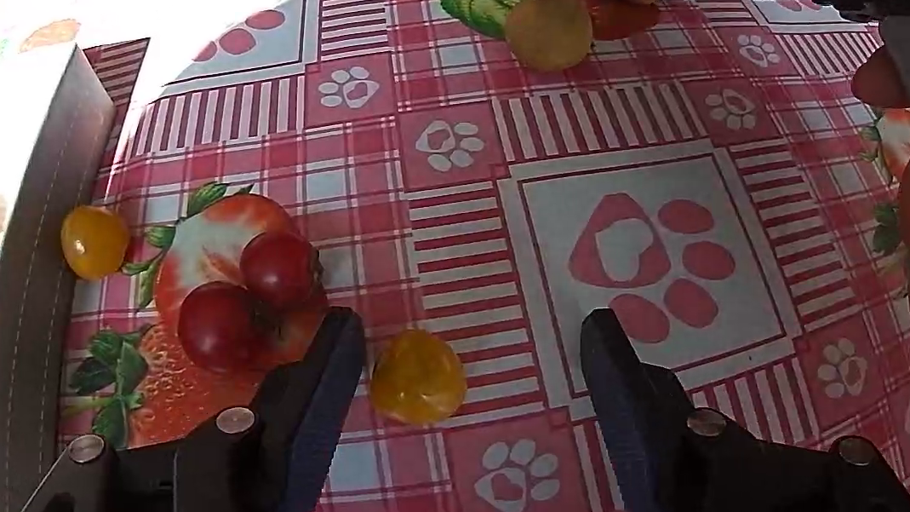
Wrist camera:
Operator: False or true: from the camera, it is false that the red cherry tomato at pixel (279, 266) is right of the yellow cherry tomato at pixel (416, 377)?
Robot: true
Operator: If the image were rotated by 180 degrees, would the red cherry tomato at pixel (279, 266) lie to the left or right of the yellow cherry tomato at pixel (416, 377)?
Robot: right
